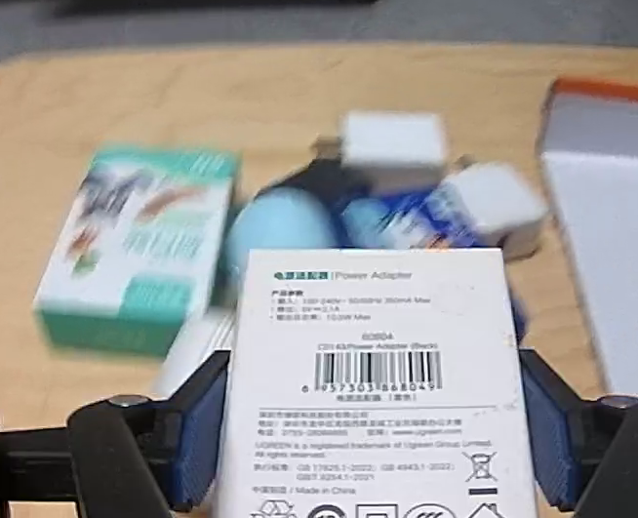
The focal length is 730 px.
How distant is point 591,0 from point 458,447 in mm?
1516

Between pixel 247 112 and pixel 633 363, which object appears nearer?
pixel 633 363

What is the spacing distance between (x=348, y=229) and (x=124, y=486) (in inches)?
8.56

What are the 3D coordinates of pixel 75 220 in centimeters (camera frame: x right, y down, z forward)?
(-10.1, -1.5, 29.2)

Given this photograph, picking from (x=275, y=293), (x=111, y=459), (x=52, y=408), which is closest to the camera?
(x=111, y=459)

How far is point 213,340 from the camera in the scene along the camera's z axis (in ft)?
0.738

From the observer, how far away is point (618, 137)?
0.374m

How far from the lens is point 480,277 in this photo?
14.9cm

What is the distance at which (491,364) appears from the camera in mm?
133

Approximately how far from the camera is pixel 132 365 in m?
0.279

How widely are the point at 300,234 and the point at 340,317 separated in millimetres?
135

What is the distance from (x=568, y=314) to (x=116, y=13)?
1157 millimetres

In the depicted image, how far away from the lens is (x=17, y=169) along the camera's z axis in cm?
36.1

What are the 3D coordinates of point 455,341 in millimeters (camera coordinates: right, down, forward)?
(26, 16, 138)

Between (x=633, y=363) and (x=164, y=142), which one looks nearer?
(x=633, y=363)

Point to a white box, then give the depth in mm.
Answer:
(375, 394), 130 mm

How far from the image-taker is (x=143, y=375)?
27.7 cm

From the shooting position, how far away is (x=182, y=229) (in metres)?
0.291
